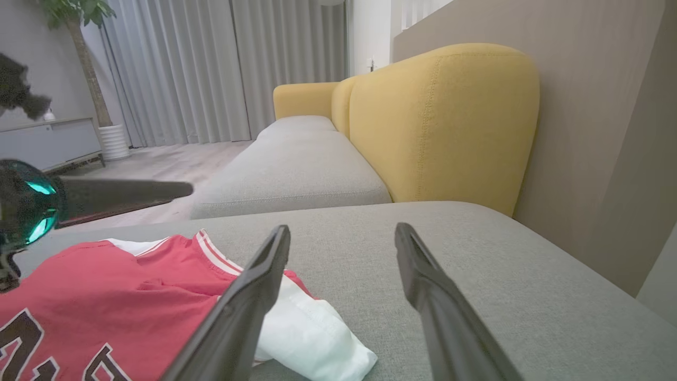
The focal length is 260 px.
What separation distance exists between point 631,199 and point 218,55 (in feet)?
13.251

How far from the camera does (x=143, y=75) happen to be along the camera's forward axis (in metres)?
3.267

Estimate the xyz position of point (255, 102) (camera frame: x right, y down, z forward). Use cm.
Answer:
(-114.8, -150.4, 357.7)

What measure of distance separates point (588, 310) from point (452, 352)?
12.36 inches

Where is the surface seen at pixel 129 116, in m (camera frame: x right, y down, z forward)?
(-2.837, -1.290, 3.439)

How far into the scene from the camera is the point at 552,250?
37.1cm

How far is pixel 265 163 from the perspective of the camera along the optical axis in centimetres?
88.0

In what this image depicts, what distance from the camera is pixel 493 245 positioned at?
1.211 ft

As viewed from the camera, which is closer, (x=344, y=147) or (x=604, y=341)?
(x=604, y=341)

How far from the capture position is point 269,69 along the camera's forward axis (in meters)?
3.437

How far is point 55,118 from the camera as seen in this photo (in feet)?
7.884

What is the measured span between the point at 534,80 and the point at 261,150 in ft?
3.023

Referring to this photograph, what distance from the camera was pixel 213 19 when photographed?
3135 mm

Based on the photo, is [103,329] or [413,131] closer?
[103,329]

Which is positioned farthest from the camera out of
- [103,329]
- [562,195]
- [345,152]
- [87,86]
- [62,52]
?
[87,86]

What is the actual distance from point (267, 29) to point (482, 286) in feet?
12.969

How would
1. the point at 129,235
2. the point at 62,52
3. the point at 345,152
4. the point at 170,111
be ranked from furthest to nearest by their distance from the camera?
the point at 170,111 → the point at 62,52 → the point at 345,152 → the point at 129,235

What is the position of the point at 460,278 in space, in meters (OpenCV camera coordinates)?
(0.142, 0.077, 0.301)

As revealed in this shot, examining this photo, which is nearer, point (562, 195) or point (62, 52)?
point (562, 195)

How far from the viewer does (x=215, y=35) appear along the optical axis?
320.1cm

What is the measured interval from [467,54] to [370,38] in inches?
78.69

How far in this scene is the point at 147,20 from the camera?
119.74 inches

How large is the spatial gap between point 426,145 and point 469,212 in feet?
0.692
